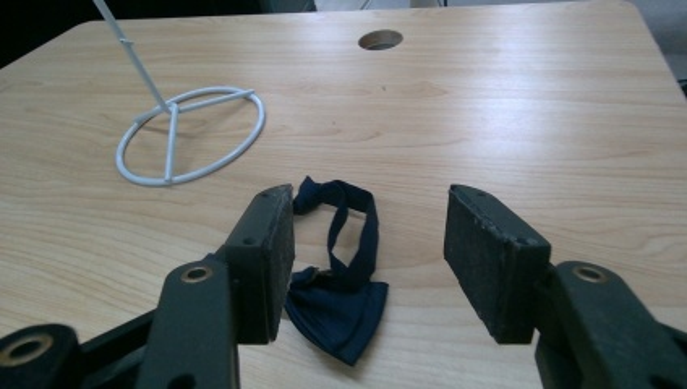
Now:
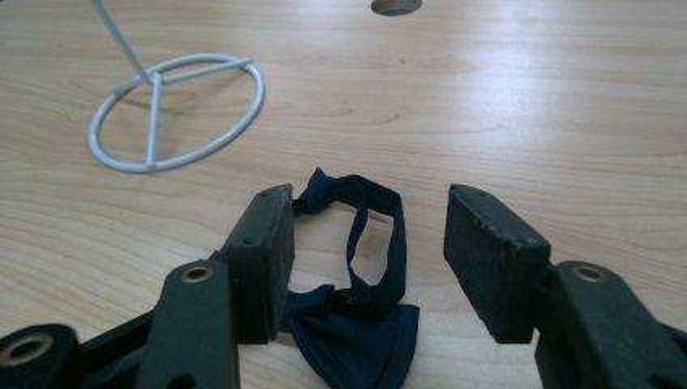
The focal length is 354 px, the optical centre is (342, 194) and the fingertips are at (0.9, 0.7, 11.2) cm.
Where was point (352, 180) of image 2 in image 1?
[335, 185]
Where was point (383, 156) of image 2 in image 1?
[365, 167]
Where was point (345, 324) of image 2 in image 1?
[326, 296]
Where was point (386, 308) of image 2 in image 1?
[359, 283]
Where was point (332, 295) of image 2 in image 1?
[316, 273]
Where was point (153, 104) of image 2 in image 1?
[170, 129]
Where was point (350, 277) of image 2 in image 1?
[330, 261]
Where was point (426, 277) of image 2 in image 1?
[396, 261]
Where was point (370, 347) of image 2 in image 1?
[345, 312]
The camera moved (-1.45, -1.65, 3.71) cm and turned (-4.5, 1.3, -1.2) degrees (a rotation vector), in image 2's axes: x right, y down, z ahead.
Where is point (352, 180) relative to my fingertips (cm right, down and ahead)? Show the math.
Match in image 1: (335, 185)
Lens distortion: small
Corrected for the turn = (335, 185) rotated by (4.5, -1.3, 1.2) degrees = (327, 157)
Shift in x = 327 - 352 = -25 px
Pixels from centre = 327 - 342 = -15 px
Depth = (focal length · move right - pixels from centre · move ahead) / shift = (354 · (-1.45) - (-15) · 3.71) / (-25) = (-513.3 - (-55.65)) / (-25) = -457.65 / (-25) = 18.3 cm
Right of the camera = (x - centre x) · depth / focal length = (352 - 342) · 18.3 / 354 = 0.5 cm
Down from the camera = (y - centre y) · depth / focal length = (180 - 194) · 18.3 / 354 = -0.7 cm
From the fingertips = (right, down, depth) - fingertips = (0.5, -0.7, 18.3) - (0.9, 0.7, 11.2) = (-0.4, -1.4, 7.1) cm
Between the fingers? no
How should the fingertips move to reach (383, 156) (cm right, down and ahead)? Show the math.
Match in image 1: (365, 167)
Lens distortion: small
Corrected for the turn = (365, 167) rotated by (4.5, -1.3, 1.2) degrees = (358, 139)
Shift in x = 358 - 383 = -25 px
Pixels from centre = 358 - 342 = 16 px
Depth = (focal length · move right - pixels from centre · move ahead) / shift = (354 · (-1.45) - 16 · 3.71) / (-25) = (-513.3 - 59.36) / (-25) = -572.66 / (-25) = 22.9 cm
Right of the camera = (x - centre x) · depth / focal length = (383 - 342) · 22.9 / 354 = 2.7 cm
Down from the camera = (y - centre y) · depth / focal length = (156 - 194) · 22.9 / 354 = -2.5 cm
From the fingertips = (right, down, depth) - fingertips = (2.7, -2.5, 22.9) - (0.9, 0.7, 11.2) = (1.8, -3.2, 11.7) cm
Between the fingers? no
